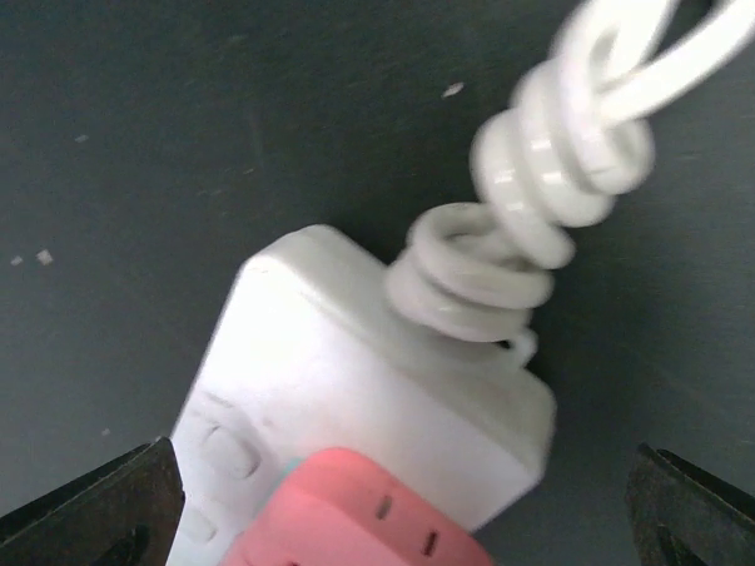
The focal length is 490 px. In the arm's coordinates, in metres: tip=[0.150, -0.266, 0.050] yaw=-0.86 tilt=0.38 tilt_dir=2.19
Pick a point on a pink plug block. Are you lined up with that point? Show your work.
Pink plug block: at (343, 532)
Where the gripper would land: (423, 442)
Error right in the image: about -0.012 m
Error up in the image: about -0.016 m
Image right, in the arm's axes = (cos(yaw), sin(yaw)) = (cos(-0.86), sin(-0.86)) = (0.652, -0.758)
Image up, in the arm's axes = (-sin(yaw), cos(yaw)) = (0.758, 0.652)
Move = error right * image right + error up * image up = -0.012 * (0.652, -0.758) + (-0.016) * (0.758, 0.652) = (-0.020, -0.001) m
Goal = tip + move = (0.150, -0.266) + (-0.020, -0.001) = (0.130, -0.267) m
Distance to move = sqrt((-0.020)^2 + (-0.001)^2) = 0.02002 m
Lined up (within 0.02 m)? 0.02002 >= 0.02, so no
